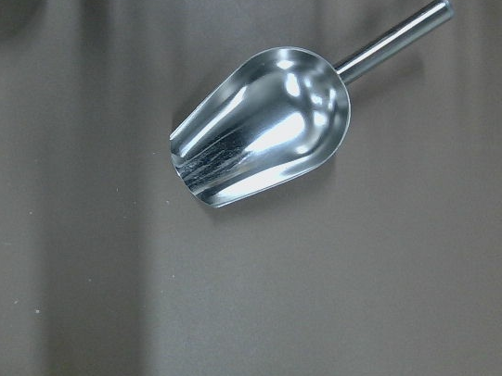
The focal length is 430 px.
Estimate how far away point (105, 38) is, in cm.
36.0
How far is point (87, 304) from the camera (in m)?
0.361
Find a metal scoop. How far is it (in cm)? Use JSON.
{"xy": [274, 120], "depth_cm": 33.7}
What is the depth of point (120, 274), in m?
0.361
